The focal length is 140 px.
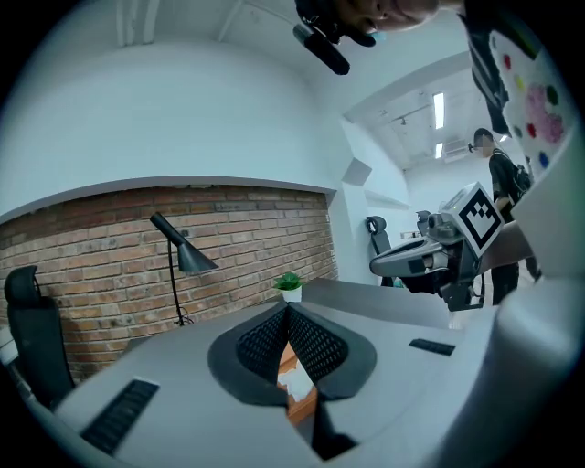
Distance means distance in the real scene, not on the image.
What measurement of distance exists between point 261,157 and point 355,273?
1112 mm

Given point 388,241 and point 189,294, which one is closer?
point 189,294

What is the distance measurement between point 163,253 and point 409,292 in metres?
1.171

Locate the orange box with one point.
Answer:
(295, 395)

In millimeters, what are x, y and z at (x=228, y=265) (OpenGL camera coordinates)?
(-332, -167, -674)

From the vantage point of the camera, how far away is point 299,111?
0.984 meters

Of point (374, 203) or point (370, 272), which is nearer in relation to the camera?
point (370, 272)

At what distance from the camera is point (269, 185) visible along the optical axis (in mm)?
790

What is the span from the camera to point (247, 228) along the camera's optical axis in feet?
2.508

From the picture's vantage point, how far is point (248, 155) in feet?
2.158

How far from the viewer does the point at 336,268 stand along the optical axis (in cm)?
120.8

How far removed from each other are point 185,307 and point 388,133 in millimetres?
4677

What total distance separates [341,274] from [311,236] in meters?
0.476

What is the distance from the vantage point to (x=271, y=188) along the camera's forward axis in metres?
0.890

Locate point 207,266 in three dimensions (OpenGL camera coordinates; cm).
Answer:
(-32.0, -12.5, -46.9)

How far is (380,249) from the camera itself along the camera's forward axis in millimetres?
1022

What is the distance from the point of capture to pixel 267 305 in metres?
0.707

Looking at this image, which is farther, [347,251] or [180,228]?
[347,251]
